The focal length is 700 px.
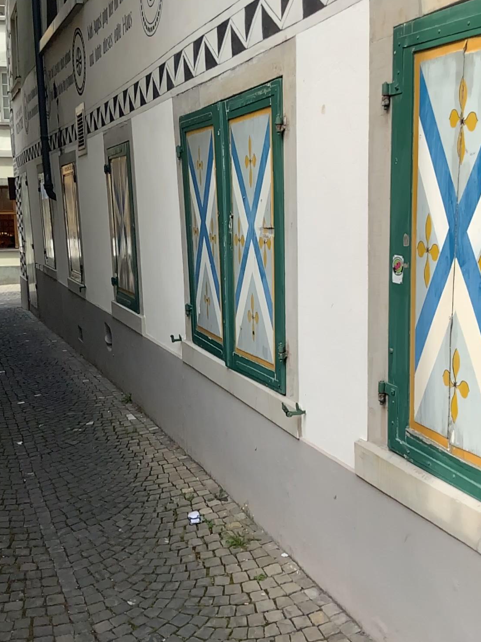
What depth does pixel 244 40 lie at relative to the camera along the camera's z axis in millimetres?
3510

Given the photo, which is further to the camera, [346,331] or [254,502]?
[254,502]

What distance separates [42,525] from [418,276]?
267 centimetres

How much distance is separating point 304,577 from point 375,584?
1.82 feet

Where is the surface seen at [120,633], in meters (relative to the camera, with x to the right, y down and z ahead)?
(-0.50, 1.29, 2.95)

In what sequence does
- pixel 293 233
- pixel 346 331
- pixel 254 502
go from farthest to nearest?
pixel 254 502
pixel 293 233
pixel 346 331

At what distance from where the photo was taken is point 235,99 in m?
3.71

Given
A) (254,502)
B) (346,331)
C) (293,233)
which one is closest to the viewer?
(346,331)

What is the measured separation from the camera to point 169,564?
136 inches

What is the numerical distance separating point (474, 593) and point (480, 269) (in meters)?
1.04

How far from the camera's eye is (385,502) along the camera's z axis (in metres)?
2.69

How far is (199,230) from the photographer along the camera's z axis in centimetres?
441

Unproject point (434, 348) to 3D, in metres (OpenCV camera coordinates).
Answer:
(0.66, 0.09, 2.34)

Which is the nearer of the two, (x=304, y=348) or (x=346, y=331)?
(x=346, y=331)

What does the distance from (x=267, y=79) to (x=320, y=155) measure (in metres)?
0.64

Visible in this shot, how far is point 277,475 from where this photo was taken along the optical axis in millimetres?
3655

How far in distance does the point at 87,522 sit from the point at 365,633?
1798 mm

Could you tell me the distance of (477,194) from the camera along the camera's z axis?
81.6 inches

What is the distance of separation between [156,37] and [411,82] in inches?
124

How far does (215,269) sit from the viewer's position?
4205 mm

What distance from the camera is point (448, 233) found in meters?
2.21

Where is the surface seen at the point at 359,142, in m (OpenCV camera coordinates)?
(0.45, -0.68, 2.61)
